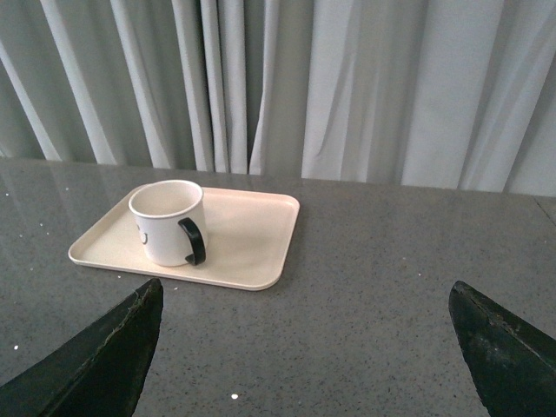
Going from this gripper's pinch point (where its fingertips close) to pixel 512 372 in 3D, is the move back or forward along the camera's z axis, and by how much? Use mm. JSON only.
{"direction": "back", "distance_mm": 24}

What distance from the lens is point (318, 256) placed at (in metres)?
0.488

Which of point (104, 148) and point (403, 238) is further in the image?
point (104, 148)

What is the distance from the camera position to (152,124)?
2.203 feet

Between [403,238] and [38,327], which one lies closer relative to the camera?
[38,327]

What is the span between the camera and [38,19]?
0.633m

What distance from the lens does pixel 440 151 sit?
595 millimetres

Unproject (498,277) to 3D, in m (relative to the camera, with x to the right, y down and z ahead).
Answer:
(0.286, 0.084, 0.445)

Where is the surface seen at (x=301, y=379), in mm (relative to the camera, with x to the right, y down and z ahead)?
(23, 160, 331)

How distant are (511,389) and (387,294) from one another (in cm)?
36.1

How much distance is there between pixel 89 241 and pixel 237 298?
0.849 feet

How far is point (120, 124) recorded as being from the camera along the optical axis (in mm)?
723

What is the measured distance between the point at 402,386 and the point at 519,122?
1.488ft

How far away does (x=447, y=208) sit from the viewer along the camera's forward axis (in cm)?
59.6

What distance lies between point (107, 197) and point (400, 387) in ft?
1.879

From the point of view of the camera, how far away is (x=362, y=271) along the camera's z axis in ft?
1.508

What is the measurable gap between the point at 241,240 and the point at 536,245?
1.424 ft

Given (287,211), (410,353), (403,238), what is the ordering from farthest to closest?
(287,211) > (403,238) > (410,353)

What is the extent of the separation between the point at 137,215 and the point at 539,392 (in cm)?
41.8

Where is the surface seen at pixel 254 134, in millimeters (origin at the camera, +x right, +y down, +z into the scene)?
(-45, -151, 666)

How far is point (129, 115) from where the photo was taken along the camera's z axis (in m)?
0.710

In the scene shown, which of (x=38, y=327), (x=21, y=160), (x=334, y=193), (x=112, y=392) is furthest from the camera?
(x=21, y=160)

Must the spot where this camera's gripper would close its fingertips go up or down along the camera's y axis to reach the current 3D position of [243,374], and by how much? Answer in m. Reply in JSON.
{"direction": "down", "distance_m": 0.136}

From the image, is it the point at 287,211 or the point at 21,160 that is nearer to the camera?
the point at 287,211

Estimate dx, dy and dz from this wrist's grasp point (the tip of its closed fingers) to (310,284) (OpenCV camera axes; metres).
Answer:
(0.033, 0.069, 0.340)

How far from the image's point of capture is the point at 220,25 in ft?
1.794

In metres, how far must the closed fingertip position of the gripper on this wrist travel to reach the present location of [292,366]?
0.276
